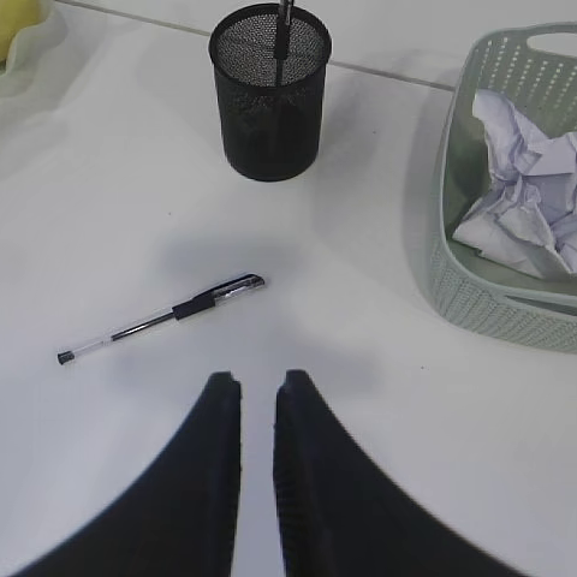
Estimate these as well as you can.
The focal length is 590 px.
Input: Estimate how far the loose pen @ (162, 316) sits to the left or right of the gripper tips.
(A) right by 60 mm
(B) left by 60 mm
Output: B
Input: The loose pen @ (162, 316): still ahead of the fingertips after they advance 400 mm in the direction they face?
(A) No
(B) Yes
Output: A
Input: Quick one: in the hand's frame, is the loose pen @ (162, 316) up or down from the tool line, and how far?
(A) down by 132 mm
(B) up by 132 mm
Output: A
